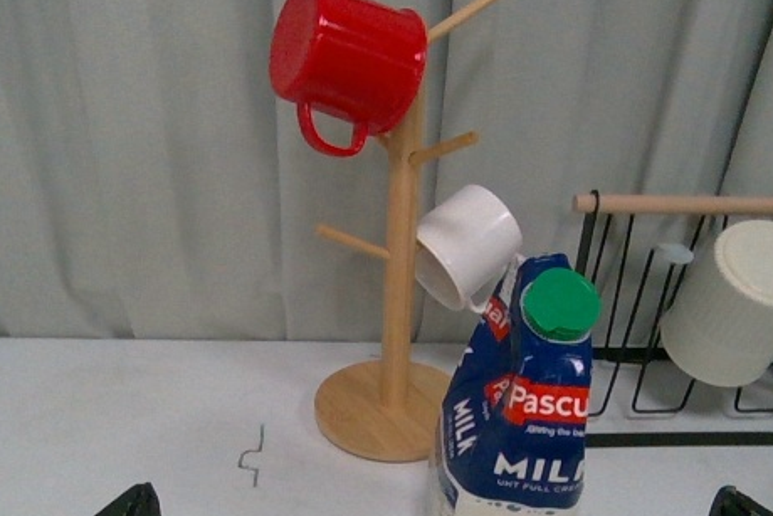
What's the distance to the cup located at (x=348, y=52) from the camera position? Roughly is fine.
357 mm.
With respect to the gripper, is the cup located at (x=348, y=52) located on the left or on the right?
Left.
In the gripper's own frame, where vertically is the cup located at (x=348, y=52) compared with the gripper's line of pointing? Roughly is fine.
28 mm up.
